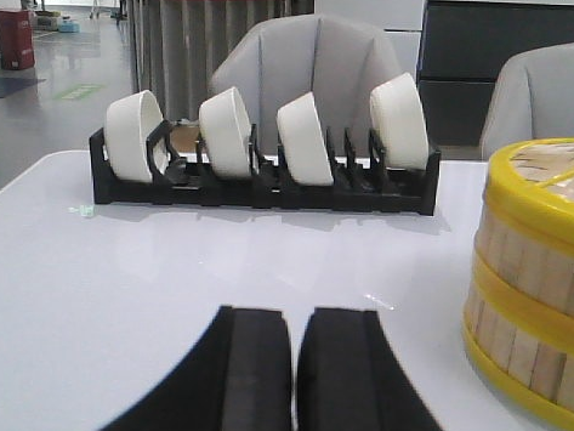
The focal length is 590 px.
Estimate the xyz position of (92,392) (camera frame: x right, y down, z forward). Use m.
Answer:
(-0.127, 0.116, 0.395)

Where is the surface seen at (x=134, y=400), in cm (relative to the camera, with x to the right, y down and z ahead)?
(-9.9, 11.9, 38.8)

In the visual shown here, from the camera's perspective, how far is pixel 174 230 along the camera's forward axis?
64.7 centimetres

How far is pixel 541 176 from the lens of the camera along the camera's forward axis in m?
0.39

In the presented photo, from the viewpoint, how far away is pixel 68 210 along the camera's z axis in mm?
686

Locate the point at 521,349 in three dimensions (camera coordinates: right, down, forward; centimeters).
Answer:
(15.2, 8.7, 38.7)

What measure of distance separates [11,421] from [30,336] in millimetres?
94

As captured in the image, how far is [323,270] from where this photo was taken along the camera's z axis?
0.57 metres

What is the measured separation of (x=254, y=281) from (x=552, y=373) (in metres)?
0.27

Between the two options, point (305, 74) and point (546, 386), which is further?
point (305, 74)

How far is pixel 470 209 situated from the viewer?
0.74 metres

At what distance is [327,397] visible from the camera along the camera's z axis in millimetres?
87

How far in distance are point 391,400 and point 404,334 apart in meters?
0.40

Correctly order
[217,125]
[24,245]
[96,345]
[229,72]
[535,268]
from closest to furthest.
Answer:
[535,268]
[96,345]
[24,245]
[217,125]
[229,72]

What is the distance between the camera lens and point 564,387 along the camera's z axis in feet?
1.21

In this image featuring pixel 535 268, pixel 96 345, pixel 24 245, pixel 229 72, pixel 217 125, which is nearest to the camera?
pixel 535 268

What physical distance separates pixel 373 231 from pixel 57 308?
1.107 ft

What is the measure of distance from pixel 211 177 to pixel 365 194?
7.41 inches

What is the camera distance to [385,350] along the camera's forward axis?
10.0 cm

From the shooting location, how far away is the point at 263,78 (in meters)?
1.52

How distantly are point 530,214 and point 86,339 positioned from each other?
32.6 cm

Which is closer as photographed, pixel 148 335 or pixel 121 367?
pixel 121 367

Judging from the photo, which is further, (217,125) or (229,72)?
(229,72)
